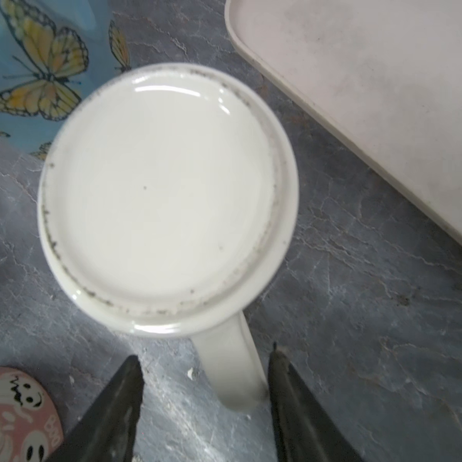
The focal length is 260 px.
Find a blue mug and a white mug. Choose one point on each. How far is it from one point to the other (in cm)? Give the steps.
Blue mug: at (9, 61), depth ≈ 8.7 cm
White mug: at (168, 201), depth ≈ 7.6 cm
Gap across the image ≈ 7.1 cm
Depth gap = 8.7 - 7.6 = 1.1 cm
Distance = √(gap across the image² + depth gap²) = √(7.1² + 1.1²) = 7.2 cm
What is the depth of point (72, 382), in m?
0.149
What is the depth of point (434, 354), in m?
0.128
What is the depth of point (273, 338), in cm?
13.9
